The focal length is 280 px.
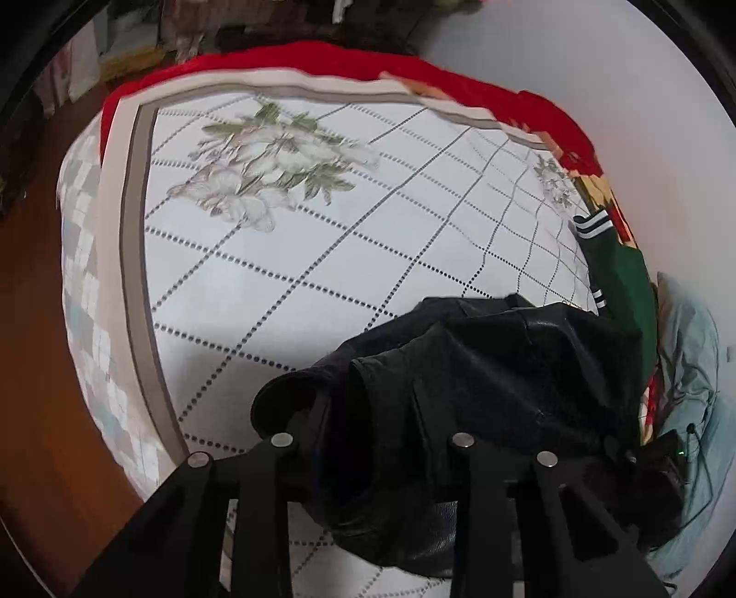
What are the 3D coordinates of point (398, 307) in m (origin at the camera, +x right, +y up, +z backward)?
(0.025, 0.001, -0.249)

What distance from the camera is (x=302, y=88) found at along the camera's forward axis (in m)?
0.262

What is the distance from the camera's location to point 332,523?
10.2 cm

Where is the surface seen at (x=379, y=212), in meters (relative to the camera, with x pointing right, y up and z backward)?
(0.009, 0.094, -0.266)

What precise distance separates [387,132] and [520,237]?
24.3cm

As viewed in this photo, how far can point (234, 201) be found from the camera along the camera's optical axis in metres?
0.204

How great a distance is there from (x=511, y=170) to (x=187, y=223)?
0.503 m

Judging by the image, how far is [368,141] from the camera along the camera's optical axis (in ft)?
0.931

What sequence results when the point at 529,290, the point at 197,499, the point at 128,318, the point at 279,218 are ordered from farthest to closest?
the point at 529,290, the point at 279,218, the point at 128,318, the point at 197,499

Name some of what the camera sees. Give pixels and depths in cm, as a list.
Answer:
- bed [285,258]: 21.5 cm

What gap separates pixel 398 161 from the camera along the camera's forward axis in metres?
0.296

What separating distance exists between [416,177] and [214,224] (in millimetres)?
225

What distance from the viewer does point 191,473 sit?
57 millimetres

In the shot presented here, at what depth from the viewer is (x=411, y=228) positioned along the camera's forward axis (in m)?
0.278

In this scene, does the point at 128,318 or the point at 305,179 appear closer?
the point at 128,318

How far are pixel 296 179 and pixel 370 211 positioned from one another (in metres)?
0.078

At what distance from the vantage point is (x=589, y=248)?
49.0 centimetres

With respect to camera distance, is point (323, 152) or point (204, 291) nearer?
point (204, 291)
